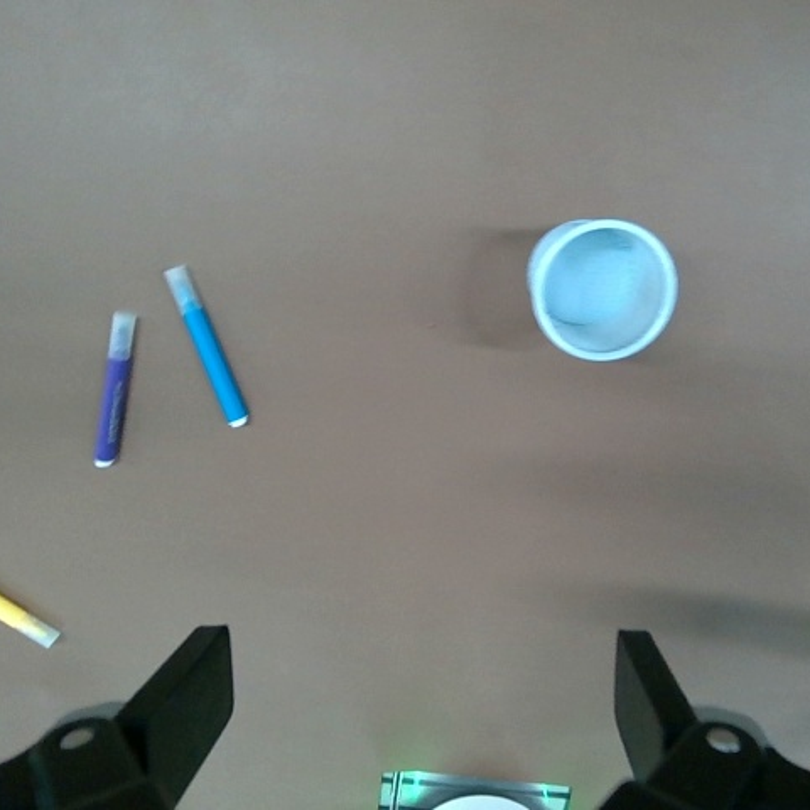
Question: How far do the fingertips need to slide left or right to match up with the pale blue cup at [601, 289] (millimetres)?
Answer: 113 millimetres right

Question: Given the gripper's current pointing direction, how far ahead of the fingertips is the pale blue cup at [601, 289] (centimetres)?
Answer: 35.9 centimetres

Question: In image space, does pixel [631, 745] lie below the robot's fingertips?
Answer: yes

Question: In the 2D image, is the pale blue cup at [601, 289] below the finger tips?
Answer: no

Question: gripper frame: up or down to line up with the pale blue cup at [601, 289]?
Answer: up

